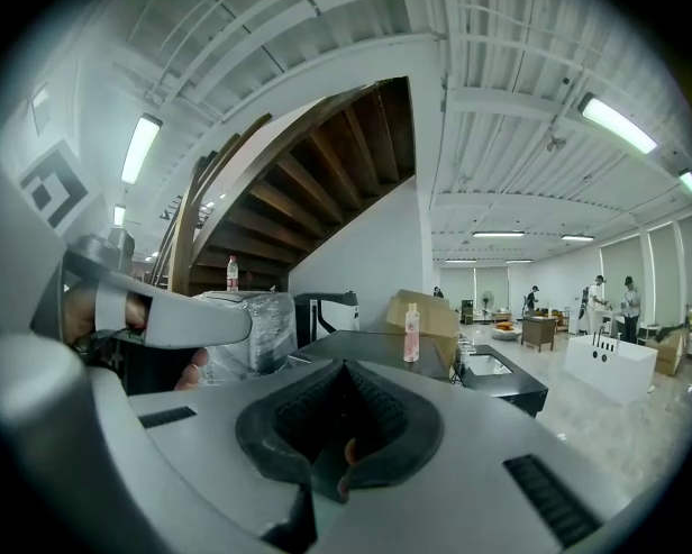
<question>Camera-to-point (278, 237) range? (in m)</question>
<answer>1.60 m</answer>
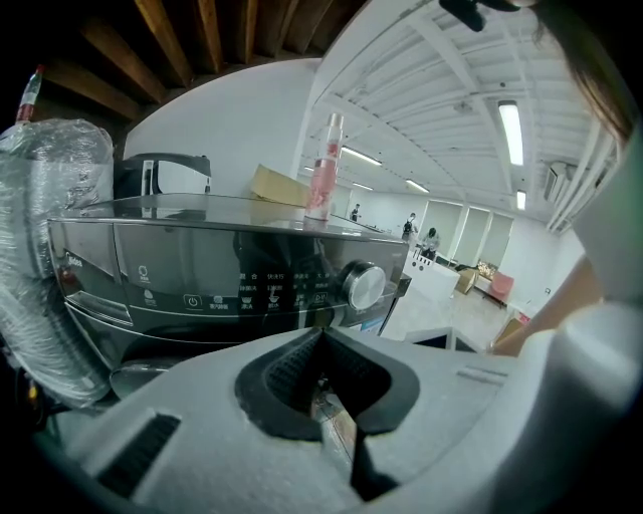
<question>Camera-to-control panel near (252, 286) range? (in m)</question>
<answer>0.14 m</answer>
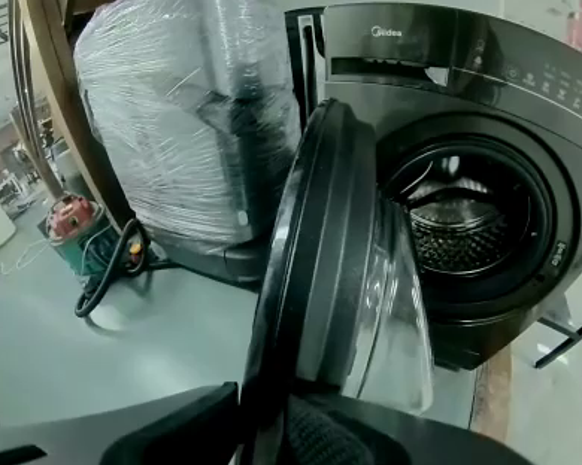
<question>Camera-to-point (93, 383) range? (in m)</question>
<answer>0.55 m</answer>
